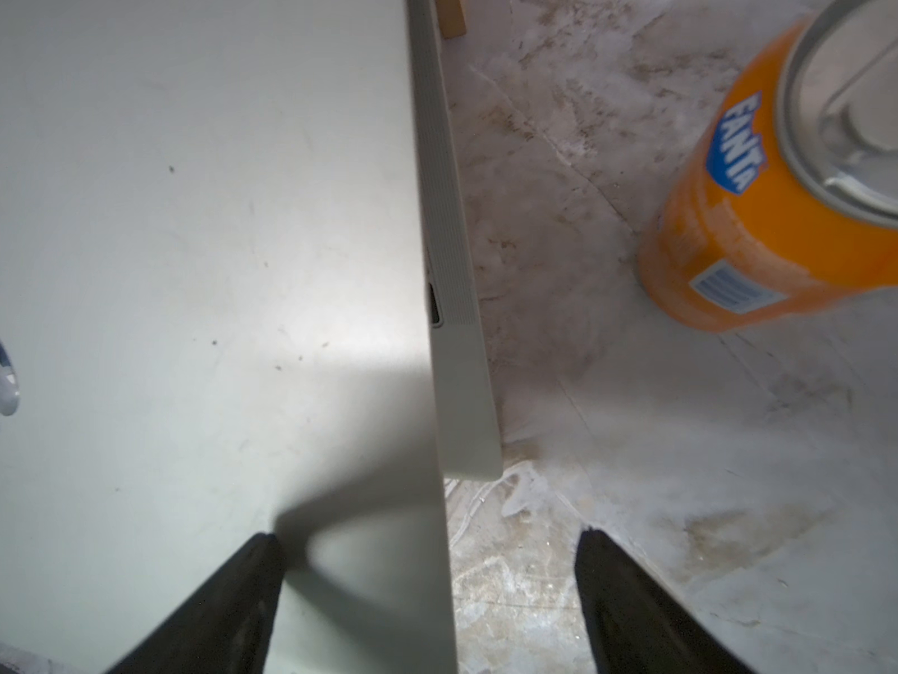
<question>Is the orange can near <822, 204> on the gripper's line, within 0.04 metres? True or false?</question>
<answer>false</answer>
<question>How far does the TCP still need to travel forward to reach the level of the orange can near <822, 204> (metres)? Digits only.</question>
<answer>0.018</answer>
